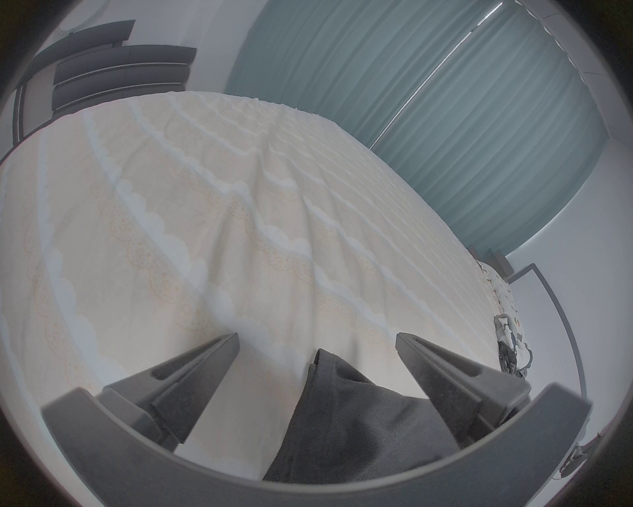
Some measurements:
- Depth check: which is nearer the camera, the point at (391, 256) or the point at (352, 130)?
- the point at (391, 256)
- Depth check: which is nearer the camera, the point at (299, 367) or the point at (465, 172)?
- the point at (299, 367)
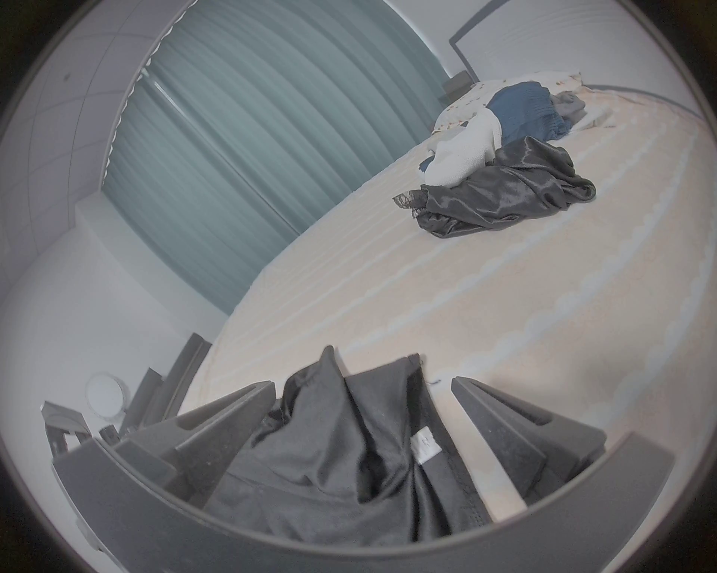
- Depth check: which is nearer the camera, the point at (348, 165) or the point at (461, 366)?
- the point at (461, 366)
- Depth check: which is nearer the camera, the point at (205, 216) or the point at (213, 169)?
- the point at (213, 169)
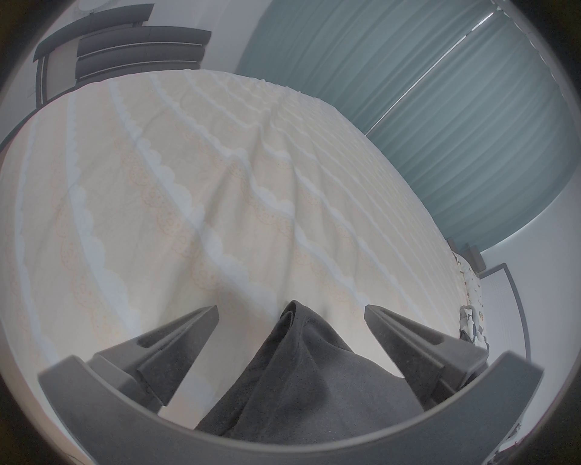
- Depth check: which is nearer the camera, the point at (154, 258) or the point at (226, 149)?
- the point at (154, 258)
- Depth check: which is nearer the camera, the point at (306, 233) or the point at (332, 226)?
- the point at (306, 233)
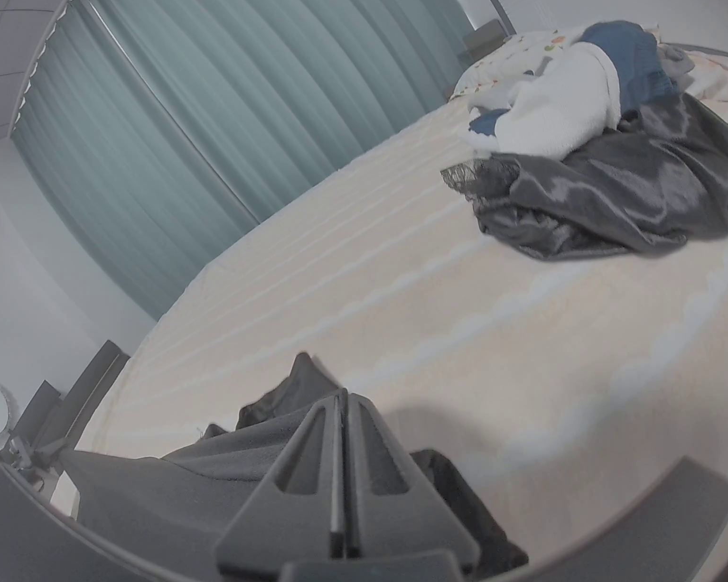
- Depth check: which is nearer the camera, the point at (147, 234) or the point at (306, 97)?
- the point at (306, 97)
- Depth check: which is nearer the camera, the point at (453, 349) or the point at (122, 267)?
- the point at (453, 349)
